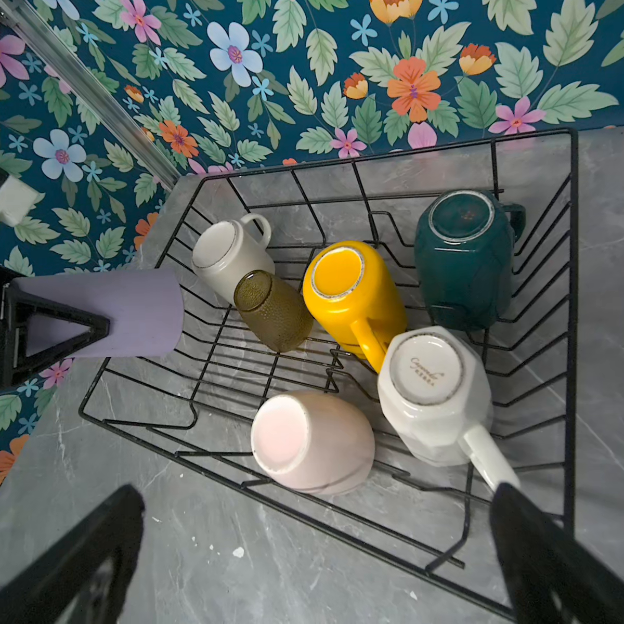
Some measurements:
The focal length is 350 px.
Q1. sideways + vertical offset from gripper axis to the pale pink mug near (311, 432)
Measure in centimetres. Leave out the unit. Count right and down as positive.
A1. [0.3, 10.2]

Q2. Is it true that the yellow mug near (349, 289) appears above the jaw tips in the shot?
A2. Yes.

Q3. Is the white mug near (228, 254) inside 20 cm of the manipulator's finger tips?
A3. No.

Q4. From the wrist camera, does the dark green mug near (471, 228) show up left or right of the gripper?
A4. right

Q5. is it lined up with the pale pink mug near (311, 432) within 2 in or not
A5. No.

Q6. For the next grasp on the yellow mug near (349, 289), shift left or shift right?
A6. right

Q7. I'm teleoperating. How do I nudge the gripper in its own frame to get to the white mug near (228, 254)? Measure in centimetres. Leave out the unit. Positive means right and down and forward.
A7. [-9.6, 5.2, 34.3]

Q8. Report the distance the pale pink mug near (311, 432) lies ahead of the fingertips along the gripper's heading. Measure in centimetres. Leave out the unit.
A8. 12.5

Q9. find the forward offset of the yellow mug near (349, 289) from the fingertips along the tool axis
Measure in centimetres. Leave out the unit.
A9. 20.5

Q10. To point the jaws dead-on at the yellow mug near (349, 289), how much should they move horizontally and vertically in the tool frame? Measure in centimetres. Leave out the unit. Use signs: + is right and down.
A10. [3.5, 3.3]

